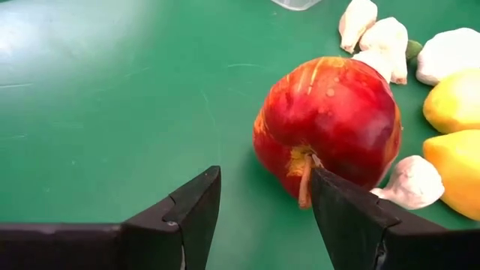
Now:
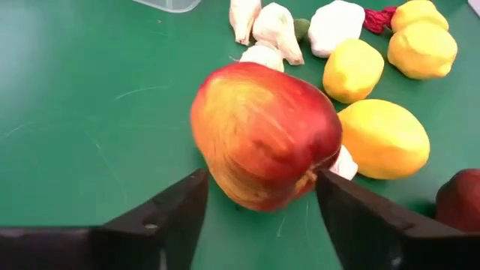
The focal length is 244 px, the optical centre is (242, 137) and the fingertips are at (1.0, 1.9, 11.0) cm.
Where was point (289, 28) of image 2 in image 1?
[401, 46]
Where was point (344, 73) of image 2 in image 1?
[457, 100]
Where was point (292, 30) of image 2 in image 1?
[403, 48]
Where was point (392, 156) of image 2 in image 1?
out of view
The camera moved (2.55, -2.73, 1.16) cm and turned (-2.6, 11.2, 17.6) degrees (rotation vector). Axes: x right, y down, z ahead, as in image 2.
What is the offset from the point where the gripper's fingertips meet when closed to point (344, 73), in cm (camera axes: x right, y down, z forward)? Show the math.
Match in image 1: (457, 100)
Lens distortion: small
Without the rotation = (457, 100) rotated by (2.6, -11.2, -17.6) degrees = (367, 45)
Disparity in y = 45 - 73 = -28 px
Pixels from centre = 45 - 137 = -92 px
Depth = (focal length * move down - pixels from centre * move ahead) / disparity = (244 * (-2.73) - (-92) * 1.16) / (-28) = (-666.12 - (-106.72)) / (-28) = -559.4 / (-28) = 20.0 cm
Right of the camera = (x - centre x) * depth / focal length = (344 - 242) * 20.0 / 244 = 8.4 cm
Down from the camera = (y - centre y) * depth / focal length = (73 - 137) * 20.0 / 244 = -5.2 cm
Offset = (right, down, depth) - fingertips = (8.4, -5.2, 20.0) - (1.0, 1.9, 11.0) = (7.4, -7.1, 9.0) cm
Between the fingers? no
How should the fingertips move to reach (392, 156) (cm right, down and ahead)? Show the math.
Match in image 1: out of view, so can't triangulate
Depth: about 17.0 cm
Right of the camera: about 10.6 cm
Down from the camera: about 1.3 cm
Offset = (right, down, depth) - fingertips = (10.6, 1.3, 17.0) - (1.0, 1.9, 11.0) = (9.6, -0.6, 6.0) cm
Between the fingers? no
